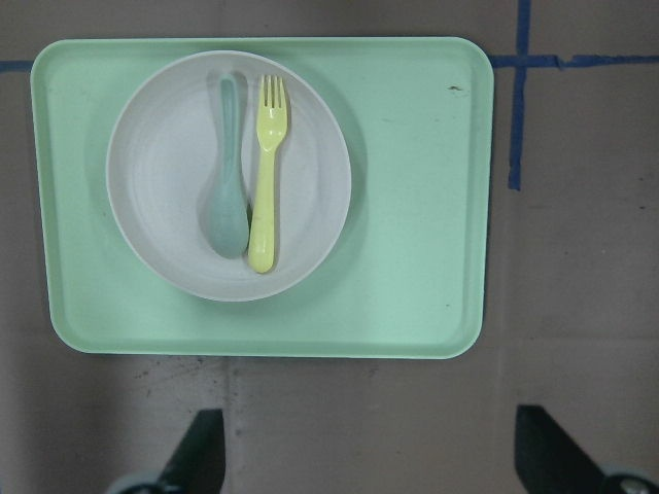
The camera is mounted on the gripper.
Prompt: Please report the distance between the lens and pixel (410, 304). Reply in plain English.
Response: About 42.4 centimeters from the camera.

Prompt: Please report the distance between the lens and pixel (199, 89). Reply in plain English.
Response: About 39.8 centimeters from the camera.

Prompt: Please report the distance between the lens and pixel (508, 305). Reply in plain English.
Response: About 42.2 centimeters from the camera.

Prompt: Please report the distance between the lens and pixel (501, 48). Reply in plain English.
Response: About 39.1 centimeters from the camera.

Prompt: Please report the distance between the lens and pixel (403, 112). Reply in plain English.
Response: About 39.9 centimeters from the camera.

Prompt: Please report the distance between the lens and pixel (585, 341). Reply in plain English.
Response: About 42.5 centimeters from the camera.

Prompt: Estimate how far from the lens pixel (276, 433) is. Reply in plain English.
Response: Depth: 44.8 centimeters.

